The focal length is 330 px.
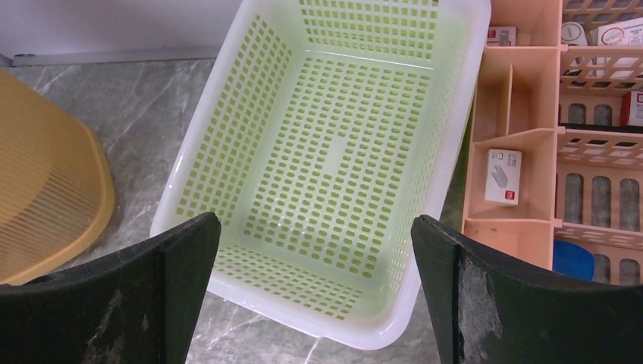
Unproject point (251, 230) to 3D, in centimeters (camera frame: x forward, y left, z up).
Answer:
(41.5, 9.6, -6.3)

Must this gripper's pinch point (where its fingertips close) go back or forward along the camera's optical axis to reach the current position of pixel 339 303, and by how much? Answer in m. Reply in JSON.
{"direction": "forward", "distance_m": 0.163}

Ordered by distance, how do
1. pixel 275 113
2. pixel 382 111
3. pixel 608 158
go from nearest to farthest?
pixel 608 158
pixel 382 111
pixel 275 113

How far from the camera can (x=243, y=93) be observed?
39.1 cm

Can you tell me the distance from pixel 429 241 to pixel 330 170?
11.27 inches

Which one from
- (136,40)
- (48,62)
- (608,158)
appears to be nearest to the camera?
(608,158)

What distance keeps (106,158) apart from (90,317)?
0.540 meters

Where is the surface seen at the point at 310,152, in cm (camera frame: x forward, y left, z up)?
(41.8, 2.2, 3.5)

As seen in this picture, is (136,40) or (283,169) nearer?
(283,169)

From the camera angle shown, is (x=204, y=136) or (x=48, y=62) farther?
(x=48, y=62)

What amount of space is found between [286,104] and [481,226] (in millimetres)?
282

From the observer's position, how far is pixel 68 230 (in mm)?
439

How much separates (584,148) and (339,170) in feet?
0.811

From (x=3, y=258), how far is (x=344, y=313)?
42.4cm

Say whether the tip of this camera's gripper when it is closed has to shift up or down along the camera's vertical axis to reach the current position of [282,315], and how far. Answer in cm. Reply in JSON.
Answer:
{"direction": "down", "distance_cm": 9.7}

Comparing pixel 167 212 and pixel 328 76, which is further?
pixel 328 76

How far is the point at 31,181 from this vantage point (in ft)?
1.244

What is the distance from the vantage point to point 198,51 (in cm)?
52.2

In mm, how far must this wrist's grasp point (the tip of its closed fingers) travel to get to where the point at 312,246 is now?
248

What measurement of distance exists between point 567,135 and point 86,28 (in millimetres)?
679

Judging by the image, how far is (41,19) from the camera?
52.2cm

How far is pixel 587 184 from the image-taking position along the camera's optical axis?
1.112 ft

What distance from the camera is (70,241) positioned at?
0.451 metres

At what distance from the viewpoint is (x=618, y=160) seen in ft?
1.036

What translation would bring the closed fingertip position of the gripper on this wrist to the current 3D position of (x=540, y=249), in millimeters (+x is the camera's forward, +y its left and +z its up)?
(130, -188, -41)

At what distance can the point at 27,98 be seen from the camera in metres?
0.413

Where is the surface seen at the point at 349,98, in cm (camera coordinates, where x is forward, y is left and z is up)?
(42.3, -2.8, 10.6)
